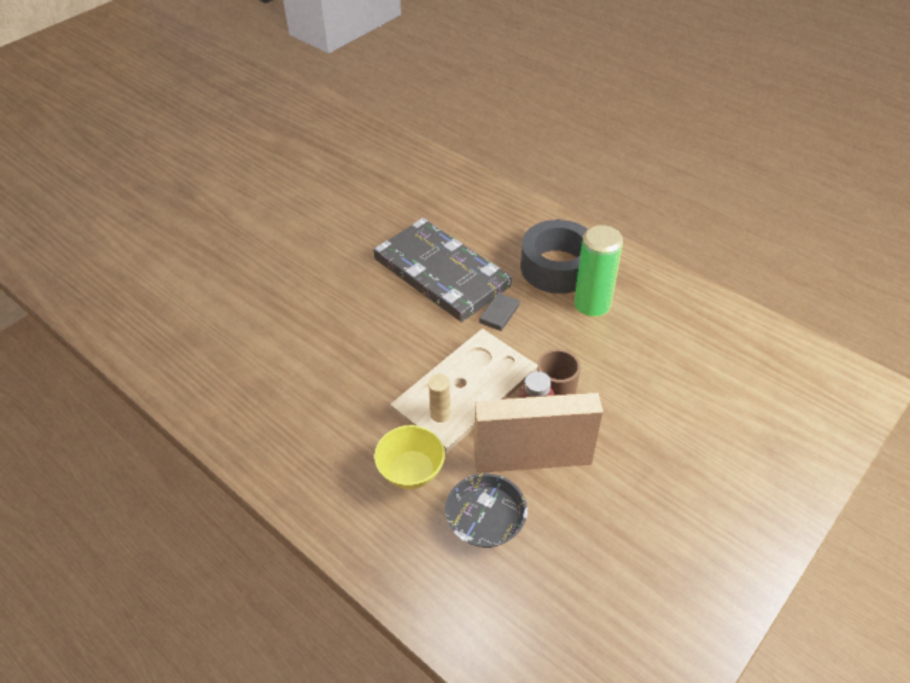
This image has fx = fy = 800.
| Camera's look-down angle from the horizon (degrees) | 48 |
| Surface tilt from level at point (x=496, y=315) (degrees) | 1 |
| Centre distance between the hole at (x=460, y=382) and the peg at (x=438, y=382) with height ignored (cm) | 6 |
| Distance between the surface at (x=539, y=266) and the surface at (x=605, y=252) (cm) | 13 |
